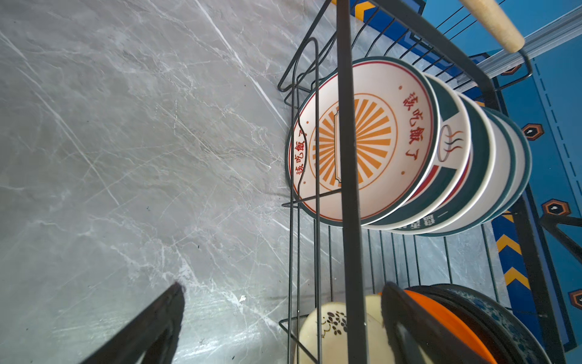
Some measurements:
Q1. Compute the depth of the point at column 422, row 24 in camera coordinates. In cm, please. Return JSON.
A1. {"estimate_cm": 23.7}

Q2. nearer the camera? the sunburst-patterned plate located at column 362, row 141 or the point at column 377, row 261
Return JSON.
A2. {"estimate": "sunburst-patterned plate located at column 362, row 141"}

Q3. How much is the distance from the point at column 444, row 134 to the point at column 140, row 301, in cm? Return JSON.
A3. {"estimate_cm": 33.2}

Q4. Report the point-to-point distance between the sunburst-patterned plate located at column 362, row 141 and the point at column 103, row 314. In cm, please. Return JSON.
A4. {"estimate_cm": 29.2}

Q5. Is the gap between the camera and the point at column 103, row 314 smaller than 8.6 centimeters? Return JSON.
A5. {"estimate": false}

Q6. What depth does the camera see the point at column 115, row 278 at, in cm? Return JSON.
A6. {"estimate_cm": 18.6}

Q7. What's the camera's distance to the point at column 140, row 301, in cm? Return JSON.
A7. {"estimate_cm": 19.1}

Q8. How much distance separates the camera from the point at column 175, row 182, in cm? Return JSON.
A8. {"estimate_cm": 22.5}

